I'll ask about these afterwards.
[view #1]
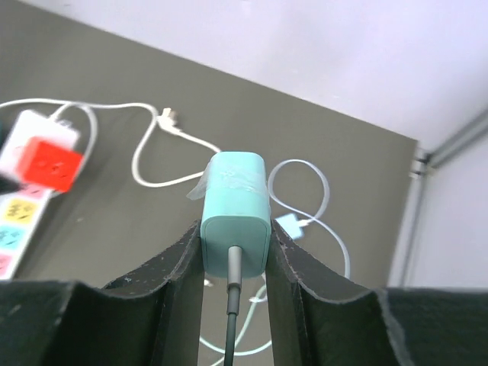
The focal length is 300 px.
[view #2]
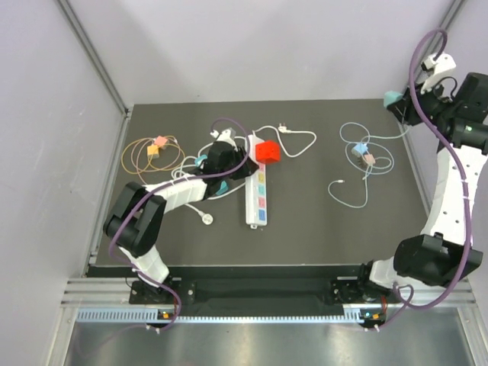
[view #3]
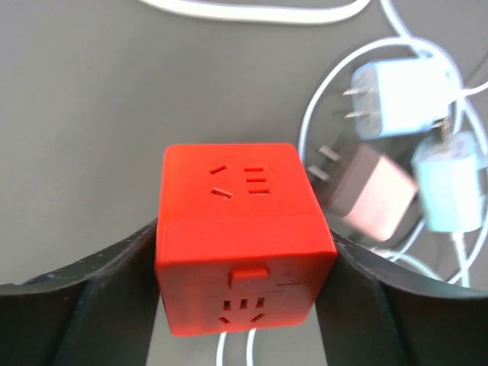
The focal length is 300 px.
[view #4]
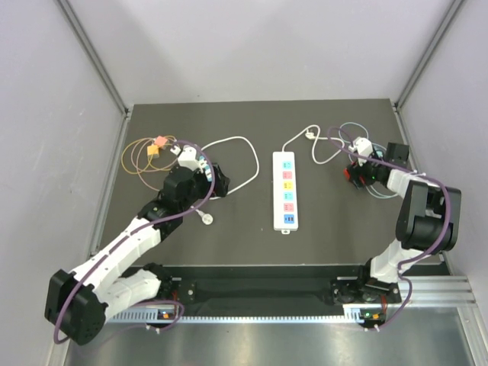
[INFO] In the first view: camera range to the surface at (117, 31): 66.9 cm
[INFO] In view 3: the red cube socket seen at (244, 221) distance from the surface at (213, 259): 1.7 cm
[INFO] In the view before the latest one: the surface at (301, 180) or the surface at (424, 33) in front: the surface at (301, 180)
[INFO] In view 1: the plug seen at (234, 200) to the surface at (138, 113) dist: 54.1 cm
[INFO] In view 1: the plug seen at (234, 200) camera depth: 11.9 cm
